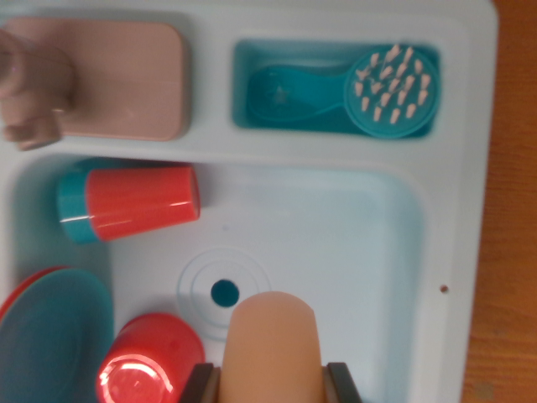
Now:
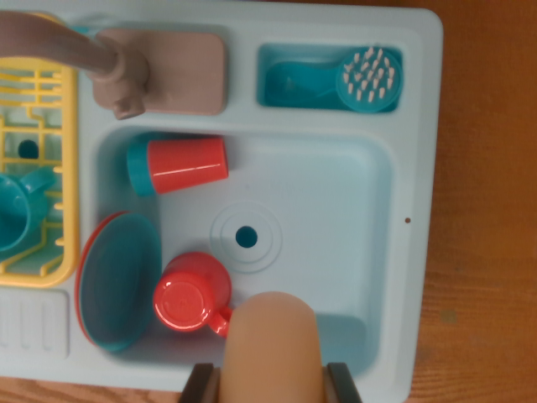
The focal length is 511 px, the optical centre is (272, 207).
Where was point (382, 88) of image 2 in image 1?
[411, 104]
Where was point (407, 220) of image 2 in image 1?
[443, 288]
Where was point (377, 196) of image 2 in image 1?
[398, 245]
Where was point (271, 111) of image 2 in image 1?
[253, 134]
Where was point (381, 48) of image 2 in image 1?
[410, 46]
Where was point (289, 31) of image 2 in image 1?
[279, 22]
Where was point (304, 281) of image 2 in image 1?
hidden
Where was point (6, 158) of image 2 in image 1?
out of view
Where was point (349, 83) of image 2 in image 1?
[363, 96]
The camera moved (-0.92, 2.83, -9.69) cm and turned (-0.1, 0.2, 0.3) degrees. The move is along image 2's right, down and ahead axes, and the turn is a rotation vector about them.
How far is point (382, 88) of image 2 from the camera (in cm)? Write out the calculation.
Same point in image 1: (411, 104)
Lens distortion: small
Without the rotation = (411, 104) rotated by (0.1, -0.2, -0.3) degrees = (409, 102)
Shift in x = 409 - 382 = 27 px
Pixels from centre = 409 - 272 = 137 px
Depth = (focal length · move right - pixels from centre · move ahead) / shift = (511 · (-0.92) - 137 · (-9.69)) / 27 = (-470.12 - (-1327.53)) / 27 = 857.41 / 27 = 31.8 cm
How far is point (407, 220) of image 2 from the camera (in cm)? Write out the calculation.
Same point in image 1: (443, 288)
Lens distortion: small
Without the rotation = (443, 288) rotated by (0.1, -0.2, -0.3) degrees = (441, 286)
Shift in y = 286 - 220 = 66 px
Pixels from centre = 286 - 207 = 79 px
Depth = (focal length · move down - pixels from centre · move ahead) / shift = (511 · 2.83 - 79 · (-9.69)) / 66 = (1446.13 - (-765.51)) / 66 = 2211.64 / 66 = 33.5 cm
